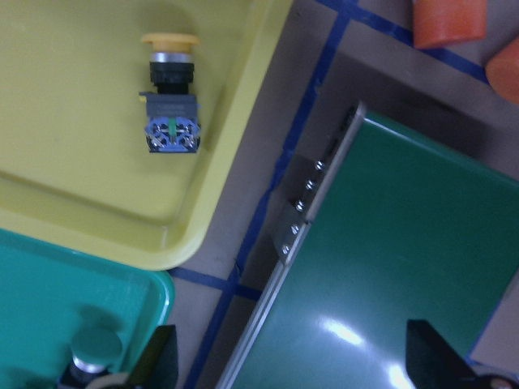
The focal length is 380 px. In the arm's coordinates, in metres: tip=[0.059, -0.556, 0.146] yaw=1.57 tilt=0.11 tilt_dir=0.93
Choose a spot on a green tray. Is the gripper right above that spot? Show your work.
Green tray: pixel (58, 291)
Going straight down, the gripper lands at: (260, 234)
Offset right in the image: about -0.161 m
Offset up in the image: about -0.038 m
Image right, in the arm's axes = (cos(yaw), sin(yaw)) = (cos(1.57), sin(1.57)) = (0.001, 1.000)
Image up, in the arm's axes = (-sin(yaw), cos(yaw)) = (-1.000, 0.001)
Move = offset right * image right + offset up * image up = -0.161 * (0.001, 1.000) + (-0.038) * (-1.000, 0.001) = (0.038, -0.161) m
New position = tip + move = (0.059, -0.556) + (0.038, -0.161) = (0.097, -0.717) m
Length of the move = sqrt(0.038^2 + (-0.161)^2) = 0.165 m
Lined up (within 0.02 m)? 0.165 >= 0.02, so no
